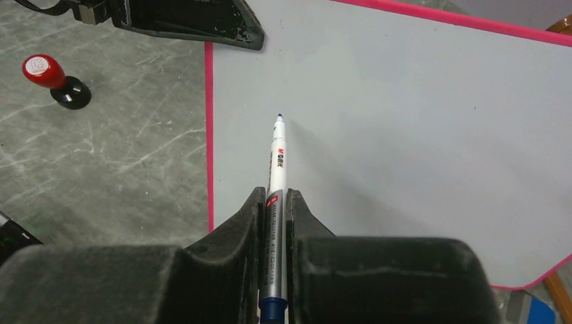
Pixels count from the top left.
- Does point column 500, row 33 or point column 52, row 287 sit farther from the camera? Format: JSON
- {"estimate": "point column 500, row 33"}
- I need to know which is nearer the camera, point column 384, row 221 or point column 275, row 42. Format: JSON
- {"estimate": "point column 275, row 42"}
- In the actual world, point column 416, row 143 is how far from point column 108, row 175 (meters)? Format: JSON
- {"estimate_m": 0.373}
- What is the depth value of point column 108, row 175 (meters)? Format: JSON
- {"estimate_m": 0.381}
